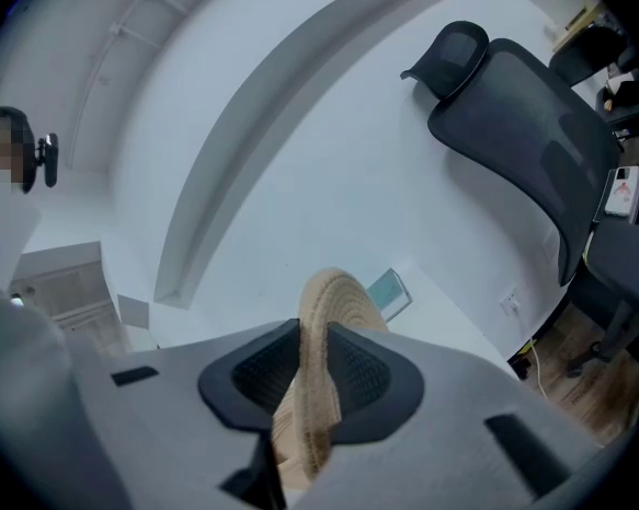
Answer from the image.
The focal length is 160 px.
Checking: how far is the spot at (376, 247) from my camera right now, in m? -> 0.480 meters
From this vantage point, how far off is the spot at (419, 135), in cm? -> 36.7 centimeters
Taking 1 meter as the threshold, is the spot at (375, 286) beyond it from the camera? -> nope
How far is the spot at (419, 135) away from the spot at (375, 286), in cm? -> 46.8 centimeters
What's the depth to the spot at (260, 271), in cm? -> 63.7 centimeters
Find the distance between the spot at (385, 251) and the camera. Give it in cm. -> 47.4 centimeters
